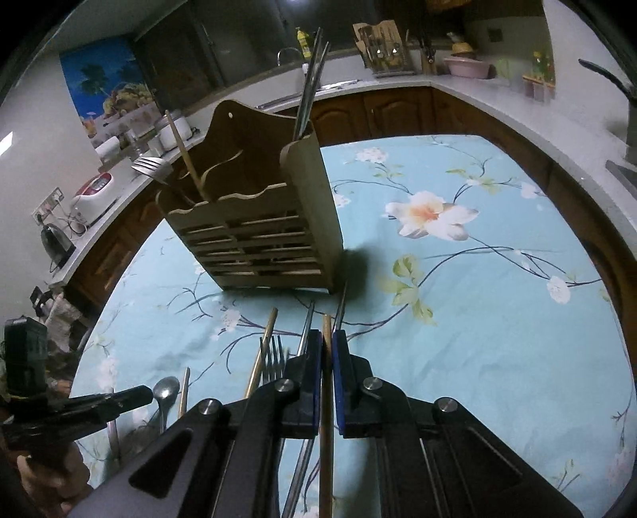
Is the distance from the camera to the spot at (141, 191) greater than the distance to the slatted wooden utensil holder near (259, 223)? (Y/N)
Y
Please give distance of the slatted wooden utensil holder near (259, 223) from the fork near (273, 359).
10.9 cm
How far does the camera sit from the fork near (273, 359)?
19.0 cm
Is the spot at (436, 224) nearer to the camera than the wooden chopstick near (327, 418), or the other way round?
the wooden chopstick near (327, 418)
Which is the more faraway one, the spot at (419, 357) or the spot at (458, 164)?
the spot at (458, 164)
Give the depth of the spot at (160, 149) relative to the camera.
132.7 cm
